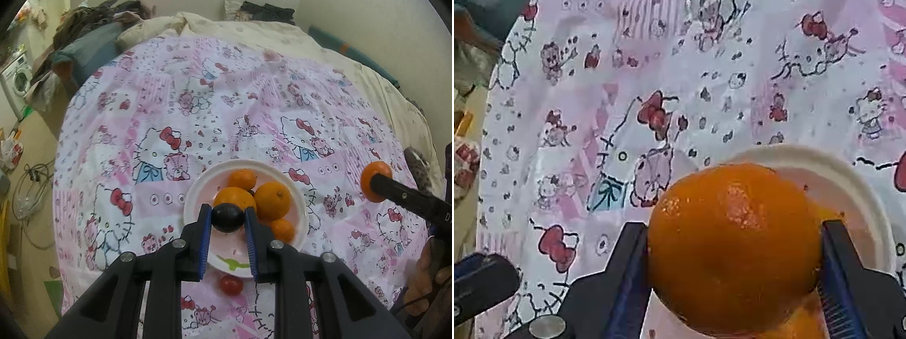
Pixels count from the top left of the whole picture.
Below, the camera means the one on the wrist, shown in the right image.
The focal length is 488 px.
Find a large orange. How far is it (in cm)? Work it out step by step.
Location: (734, 245)
Edge pixels: (647, 250), (820, 250)
Span in pixels = 820 - 647 = 173 px
Physical span: about 4.0 cm
Distance = focal length * physical span / span in pixels = 488 * 4.0 / 173 = 11.3 cm
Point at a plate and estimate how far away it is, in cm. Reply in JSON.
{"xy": [872, 211], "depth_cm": 27.0}
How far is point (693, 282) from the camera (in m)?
0.104
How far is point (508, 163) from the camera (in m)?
0.542
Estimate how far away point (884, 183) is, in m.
0.283
